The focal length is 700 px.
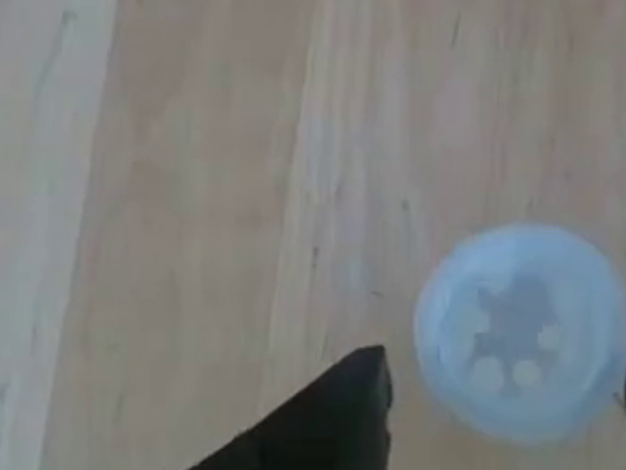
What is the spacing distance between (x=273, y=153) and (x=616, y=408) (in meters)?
0.097

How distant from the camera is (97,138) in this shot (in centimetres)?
17.4

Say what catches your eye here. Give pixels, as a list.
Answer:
- small white round bottle (519, 333)

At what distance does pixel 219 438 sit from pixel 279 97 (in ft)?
0.258

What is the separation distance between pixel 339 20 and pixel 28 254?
0.090m

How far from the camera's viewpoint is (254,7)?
0.171 meters

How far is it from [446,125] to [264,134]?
1.67 inches

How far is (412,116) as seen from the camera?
0.527 feet

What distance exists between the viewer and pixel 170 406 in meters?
0.163

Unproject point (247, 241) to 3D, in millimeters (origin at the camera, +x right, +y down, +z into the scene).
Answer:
(-14, 2, 164)

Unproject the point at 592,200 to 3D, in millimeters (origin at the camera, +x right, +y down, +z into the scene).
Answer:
(64, -8, 151)

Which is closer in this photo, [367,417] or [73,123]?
[367,417]

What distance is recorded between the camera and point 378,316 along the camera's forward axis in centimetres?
15.7

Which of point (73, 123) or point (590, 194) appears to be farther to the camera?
point (73, 123)

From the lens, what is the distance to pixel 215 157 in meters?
0.168

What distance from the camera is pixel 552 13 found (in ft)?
0.517

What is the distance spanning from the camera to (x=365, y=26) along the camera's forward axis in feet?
0.542

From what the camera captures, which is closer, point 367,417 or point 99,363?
point 367,417
